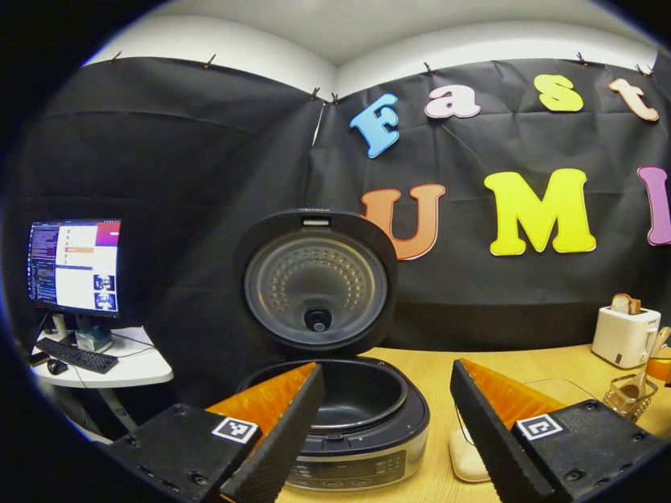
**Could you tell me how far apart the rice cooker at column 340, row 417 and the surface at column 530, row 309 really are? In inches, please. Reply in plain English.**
A string stretched from the rice cooker at column 340, row 417 to the surface at column 530, row 309 would measure 23.3 inches.

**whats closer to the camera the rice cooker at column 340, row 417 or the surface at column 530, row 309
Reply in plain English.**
When the rice cooker at column 340, row 417 and the surface at column 530, row 309 are compared by distance to the camera, the closer is the rice cooker at column 340, row 417.

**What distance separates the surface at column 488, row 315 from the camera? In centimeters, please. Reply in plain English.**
The z-distance from the camera to the surface at column 488, row 315 is 60.5 centimeters.

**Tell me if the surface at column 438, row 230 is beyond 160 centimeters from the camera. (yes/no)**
no

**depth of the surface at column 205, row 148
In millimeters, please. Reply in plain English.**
The camera is separated from the surface at column 205, row 148 by 806 millimeters.

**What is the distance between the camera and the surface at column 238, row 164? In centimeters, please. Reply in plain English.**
The z-distance from the camera to the surface at column 238, row 164 is 89.8 centimeters.

